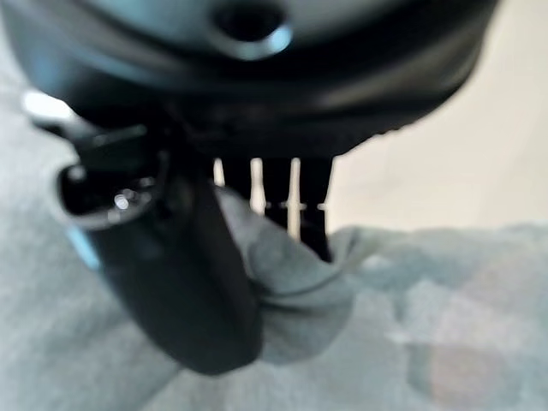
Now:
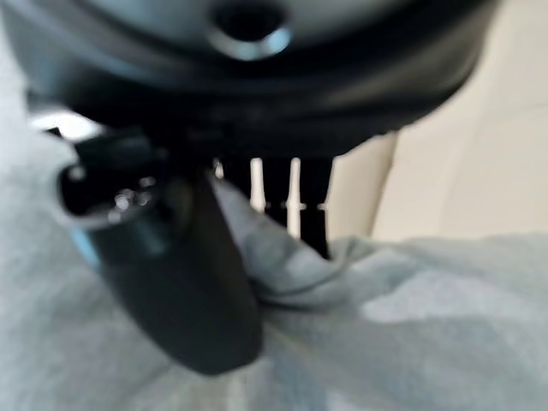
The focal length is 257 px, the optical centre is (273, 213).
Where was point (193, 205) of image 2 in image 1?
on the gripper
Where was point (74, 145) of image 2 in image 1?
on the gripper
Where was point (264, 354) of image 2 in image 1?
moved
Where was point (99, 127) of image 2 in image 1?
moved
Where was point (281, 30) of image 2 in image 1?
on the gripper
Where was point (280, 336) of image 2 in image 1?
moved
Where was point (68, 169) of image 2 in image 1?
on the gripper
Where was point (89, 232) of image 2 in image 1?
on the gripper
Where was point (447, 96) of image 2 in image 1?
on the gripper
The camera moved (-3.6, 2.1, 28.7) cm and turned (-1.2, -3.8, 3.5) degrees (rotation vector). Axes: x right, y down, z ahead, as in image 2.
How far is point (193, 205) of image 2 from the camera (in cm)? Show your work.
Same point in image 1: it moves with the camera, so can't triangulate
Depth by eye: about 6.4 cm
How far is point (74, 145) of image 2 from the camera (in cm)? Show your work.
Same point in image 1: it moves with the camera, so can't triangulate
Depth by eye: about 5.7 cm
